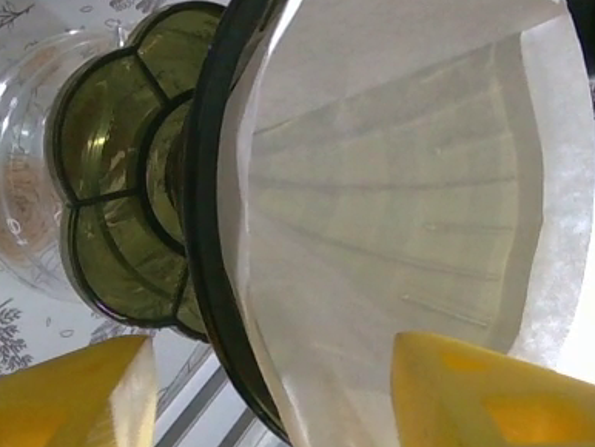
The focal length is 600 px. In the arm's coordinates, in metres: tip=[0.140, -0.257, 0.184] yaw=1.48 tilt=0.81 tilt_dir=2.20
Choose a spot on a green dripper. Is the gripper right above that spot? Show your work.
Green dripper: at (134, 171)
Spot straight below the gripper: (94, 290)
Gap right in the image ≈ 0.009 m
Gap up in the image ≈ 0.030 m
Image right, in the arm's axes = (cos(yaw), sin(yaw)) = (cos(1.48), sin(1.48)) = (0.091, 0.996)
Image up, in the arm's axes = (-sin(yaw), cos(yaw)) = (-0.996, 0.091)
Move = gap right × image right + gap up × image up = 0.009 × (0.091, 0.996) + 0.030 × (-0.996, 0.091) = (-0.029, 0.012) m
Target = tip + move = (0.140, -0.257) + (-0.029, 0.012) = (0.111, -0.245) m
Distance to move = √((-0.029)² + 0.012²) = 0.031 m
Lined up (within 0.02 m)? 0.031 ≥ 0.02, so no
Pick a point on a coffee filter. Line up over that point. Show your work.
Coffee filter: at (412, 187)
Spot straight below the gripper: (94, 290)
Gap right in the image ≈ 0.063 m
Gap up in the image ≈ 0.025 m
Image right, in the arm's axes = (cos(yaw), sin(yaw)) = (cos(1.48), sin(1.48)) = (0.091, 0.996)
Image up, in the arm's axes = (-sin(yaw), cos(yaw)) = (-0.996, 0.091)
Move = gap right × image right + gap up × image up = 0.063 × (0.091, 0.996) + 0.025 × (-0.996, 0.091) = (-0.019, 0.065) m
Target = tip + move = (0.140, -0.257) + (-0.019, 0.065) = (0.121, -0.192) m
Distance to move = √((-0.019)² + 0.065²) = 0.068 m
Lined up before moving (within 0.02 m)? 0.068 ≥ 0.02, so no
